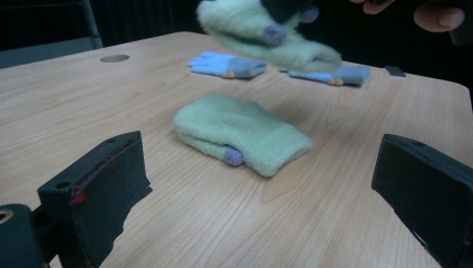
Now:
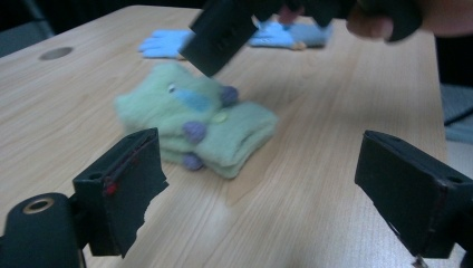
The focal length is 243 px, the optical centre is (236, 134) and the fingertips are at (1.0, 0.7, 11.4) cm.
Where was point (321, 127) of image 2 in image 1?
[356, 151]
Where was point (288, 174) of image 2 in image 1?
[323, 185]
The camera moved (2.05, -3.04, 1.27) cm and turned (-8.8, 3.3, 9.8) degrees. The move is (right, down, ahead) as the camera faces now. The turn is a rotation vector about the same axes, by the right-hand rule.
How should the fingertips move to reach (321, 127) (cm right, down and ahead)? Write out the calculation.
Match in image 1: (356, 151)
Lens distortion: small
With the camera's turn undone = (356, 151) rotated by (8.8, -3.3, -9.8) degrees = (338, 95)
Shift in y = 95 − 127 = -32 px
Pixels from centre = 95 − 134 = -39 px
Depth = (focal length × move down − pixels from centre × move ahead) / shift = (243 × (-3.04) − (-39) × 1.27) / (-32) = (-738.72 − (-49.53)) / (-32) = -689.19 / (-32) = 21.5 cm
Right of the camera = (x − centre x) × depth / focal length = (321 − 236) × 21.5 / 243 = 7.5 cm
Down from the camera = (y − centre y) × depth / focal length = (127 − 134) × 21.5 / 243 = -0.6 cm
From the fingertips = (right, down, depth) − fingertips = (7.5, -0.6, 21.5) − (1.0, 0.7, 11.4) = (6.5, -1.3, 10.1) cm
Between the fingers? no
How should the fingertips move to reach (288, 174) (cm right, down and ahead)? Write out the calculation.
Match in image 1: (323, 185)
Lens distortion: small
With the camera's turn undone = (323, 185) rotated by (8.8, -3.3, -9.8) degrees = (310, 133)
Shift in y = 133 − 174 = -41 px
Pixels from centre = 133 − 134 = -1 px
Depth = (focal length × move down − pixels from centre × move ahead) / shift = (243 × (-3.04) − (-1) × 1.27) / (-41) = (-738.72 − (-1.27)) / (-41) = -737.45 / (-41) = 18.0 cm
Right of the camera = (x − centre x) × depth / focal length = (288 − 236) × 18.0 / 243 = 3.9 cm
Down from the camera = (y − centre y) × depth / focal length = (174 − 134) × 18.0 / 243 = 3.0 cm
From the fingertips = (right, down, depth) − fingertips = (3.9, 3.0, 18.0) − (1.0, 0.7, 11.4) = (2.9, 2.3, 6.6) cm
Between the fingers? no
